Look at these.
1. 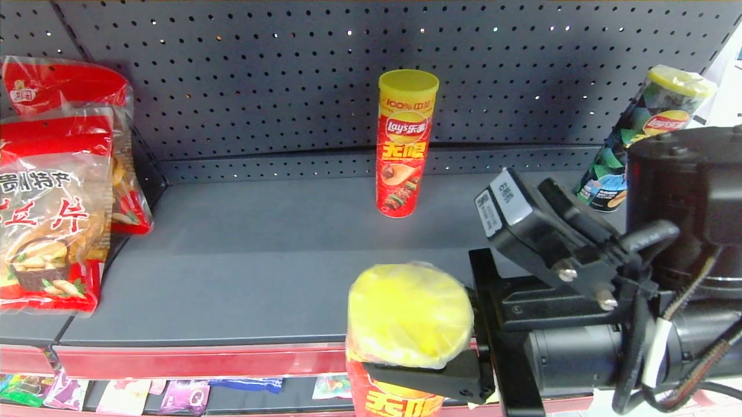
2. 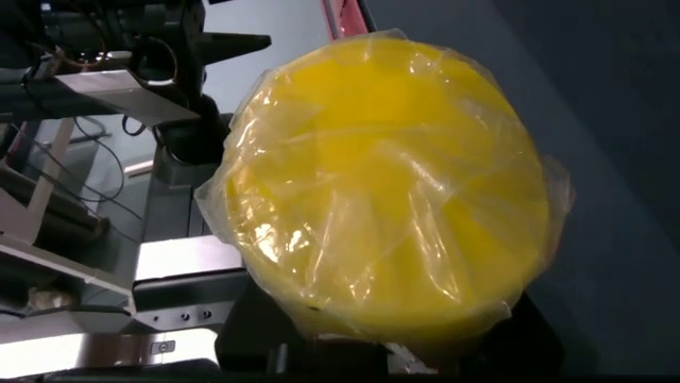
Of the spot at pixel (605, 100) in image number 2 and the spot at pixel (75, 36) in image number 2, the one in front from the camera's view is the spot at pixel (605, 100) in image number 2.
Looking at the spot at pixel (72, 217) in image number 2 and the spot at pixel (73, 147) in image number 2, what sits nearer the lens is the spot at pixel (72, 217) in image number 2.
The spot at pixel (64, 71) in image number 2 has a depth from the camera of 0.351 m.
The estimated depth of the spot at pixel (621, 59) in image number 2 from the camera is 0.244 m.
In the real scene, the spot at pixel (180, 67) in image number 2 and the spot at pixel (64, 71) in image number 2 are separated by 0.120 m, point to point.
